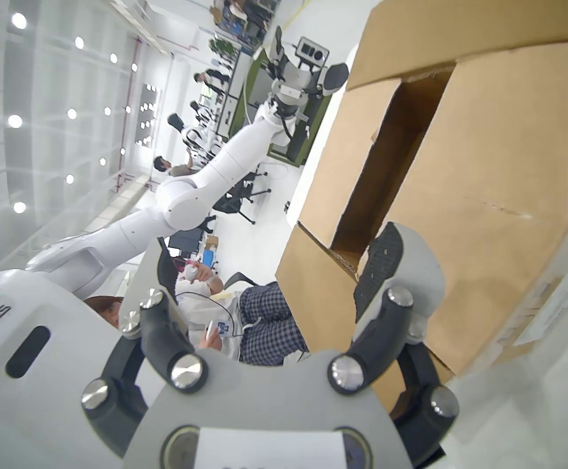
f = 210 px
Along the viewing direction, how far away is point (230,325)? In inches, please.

The depth is 39.0 in.

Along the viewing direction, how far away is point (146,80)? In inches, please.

The depth is 213.5 in.

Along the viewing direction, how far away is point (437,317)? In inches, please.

The depth is 6.2 in.

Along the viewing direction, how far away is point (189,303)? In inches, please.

The depth is 40.2 in.

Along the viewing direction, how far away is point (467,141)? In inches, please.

The depth is 6.1 in.

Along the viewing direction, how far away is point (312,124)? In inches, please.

The depth is 67.1 in.

